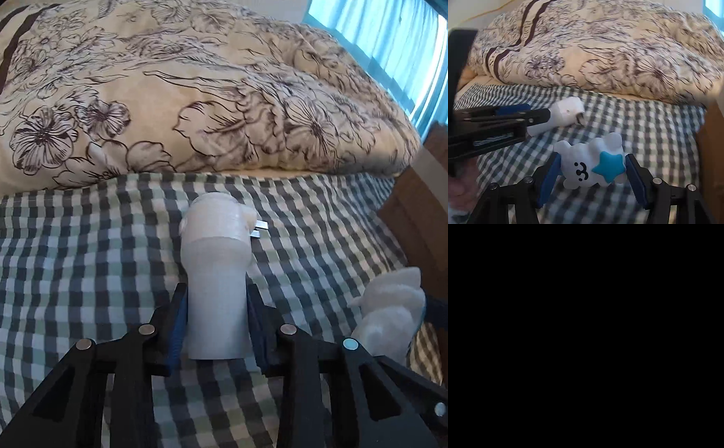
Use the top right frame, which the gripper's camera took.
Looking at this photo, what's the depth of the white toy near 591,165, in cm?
9.9 centimetres
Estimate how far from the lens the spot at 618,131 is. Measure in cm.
19.3 centimetres
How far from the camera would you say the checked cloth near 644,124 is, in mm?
192 millimetres
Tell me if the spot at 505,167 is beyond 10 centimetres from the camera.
Yes
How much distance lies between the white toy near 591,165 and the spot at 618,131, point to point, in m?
0.106 metres
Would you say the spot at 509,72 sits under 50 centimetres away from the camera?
Yes
